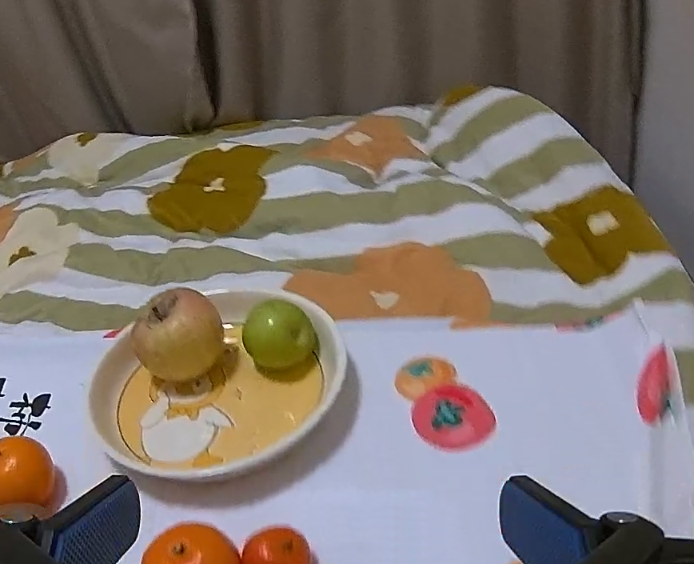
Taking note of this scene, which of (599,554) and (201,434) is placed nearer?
(599,554)

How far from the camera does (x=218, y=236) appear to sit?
103.3 cm

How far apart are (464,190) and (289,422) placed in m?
0.643

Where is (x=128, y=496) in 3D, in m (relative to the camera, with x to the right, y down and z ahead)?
(-0.046, 0.045, 0.115)

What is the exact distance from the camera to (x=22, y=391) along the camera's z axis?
1.560 ft

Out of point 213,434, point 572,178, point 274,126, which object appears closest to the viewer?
point 213,434

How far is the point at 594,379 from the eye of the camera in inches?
16.73

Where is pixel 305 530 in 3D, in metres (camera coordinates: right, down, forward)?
(-0.025, 0.153, 0.347)

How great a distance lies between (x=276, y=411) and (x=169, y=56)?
107.7 centimetres

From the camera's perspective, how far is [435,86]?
142.6 cm

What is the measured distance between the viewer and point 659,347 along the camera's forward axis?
407 mm

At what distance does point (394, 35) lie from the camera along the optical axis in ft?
4.434

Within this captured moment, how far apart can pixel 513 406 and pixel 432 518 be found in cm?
11.2

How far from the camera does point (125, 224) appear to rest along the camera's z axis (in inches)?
42.40

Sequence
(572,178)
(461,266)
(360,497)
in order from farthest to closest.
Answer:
(572,178) → (461,266) → (360,497)

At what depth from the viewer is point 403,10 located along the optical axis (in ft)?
4.315

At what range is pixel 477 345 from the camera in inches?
18.64

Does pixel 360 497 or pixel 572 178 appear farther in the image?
pixel 572 178

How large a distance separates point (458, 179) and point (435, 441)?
2.240 feet

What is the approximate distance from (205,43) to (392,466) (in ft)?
3.920

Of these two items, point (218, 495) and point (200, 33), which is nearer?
point (218, 495)

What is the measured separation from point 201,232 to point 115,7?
2.076ft

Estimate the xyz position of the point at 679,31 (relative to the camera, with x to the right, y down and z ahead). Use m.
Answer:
(0.705, -0.546, 1.046)
